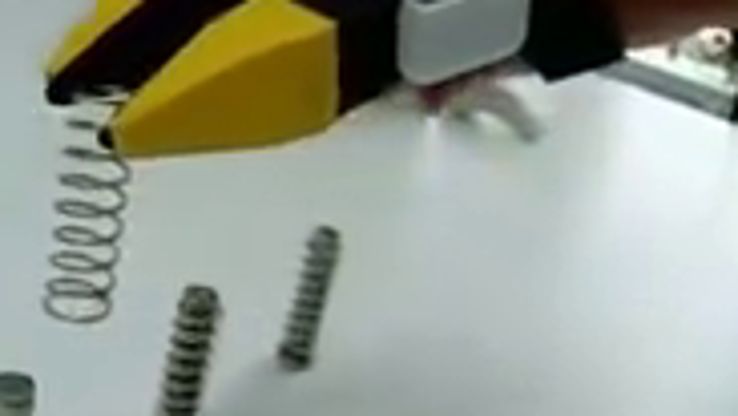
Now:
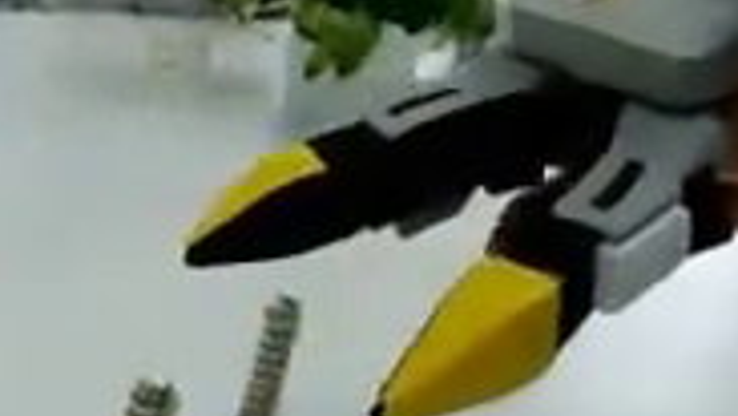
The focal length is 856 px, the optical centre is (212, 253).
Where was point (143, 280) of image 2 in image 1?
[184, 228]
